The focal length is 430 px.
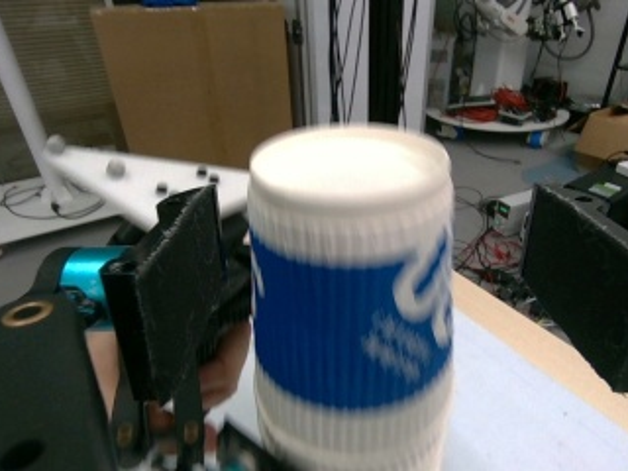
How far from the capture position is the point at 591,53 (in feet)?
9.348

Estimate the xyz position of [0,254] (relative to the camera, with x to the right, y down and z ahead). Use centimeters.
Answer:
(-126.3, 7.5, 179.3)

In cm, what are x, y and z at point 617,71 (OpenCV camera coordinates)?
(205.8, -111.4, 275.2)

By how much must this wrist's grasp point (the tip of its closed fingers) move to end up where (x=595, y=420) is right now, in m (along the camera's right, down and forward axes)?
(0.242, 0.164, 0.262)

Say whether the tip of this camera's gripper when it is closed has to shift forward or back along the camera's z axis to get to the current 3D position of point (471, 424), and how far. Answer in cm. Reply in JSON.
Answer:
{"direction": "forward", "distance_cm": 26.9}

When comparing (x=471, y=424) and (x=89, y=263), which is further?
(x=471, y=424)

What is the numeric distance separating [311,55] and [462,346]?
5.539ft

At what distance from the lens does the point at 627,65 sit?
8.300 ft

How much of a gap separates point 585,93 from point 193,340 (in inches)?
142.59

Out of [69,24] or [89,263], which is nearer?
[89,263]

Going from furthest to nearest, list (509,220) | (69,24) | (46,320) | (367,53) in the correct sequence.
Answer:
1. (69,24)
2. (509,220)
3. (367,53)
4. (46,320)

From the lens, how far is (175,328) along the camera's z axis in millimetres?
81

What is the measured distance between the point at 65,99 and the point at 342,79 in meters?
1.581

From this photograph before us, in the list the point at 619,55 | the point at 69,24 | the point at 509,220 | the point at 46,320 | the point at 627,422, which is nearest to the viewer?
the point at 46,320

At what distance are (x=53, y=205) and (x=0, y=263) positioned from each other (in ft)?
1.128

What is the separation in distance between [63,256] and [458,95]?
10.561 ft

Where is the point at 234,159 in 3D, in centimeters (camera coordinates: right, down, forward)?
(-36.1, -34.7, 198.1)

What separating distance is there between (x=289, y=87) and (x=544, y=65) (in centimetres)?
227.9

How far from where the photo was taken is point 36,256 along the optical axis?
69.91 inches

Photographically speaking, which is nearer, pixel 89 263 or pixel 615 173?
pixel 89 263

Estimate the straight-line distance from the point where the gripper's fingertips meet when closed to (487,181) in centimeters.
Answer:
234.3

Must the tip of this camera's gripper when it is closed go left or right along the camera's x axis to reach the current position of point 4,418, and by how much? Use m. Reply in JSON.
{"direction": "left", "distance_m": 0.050}

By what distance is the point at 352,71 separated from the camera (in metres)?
1.382

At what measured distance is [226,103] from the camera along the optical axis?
185.4cm

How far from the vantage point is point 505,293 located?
146.7 centimetres

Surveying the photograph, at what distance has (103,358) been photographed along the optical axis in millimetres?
190

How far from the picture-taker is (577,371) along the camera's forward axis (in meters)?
0.423
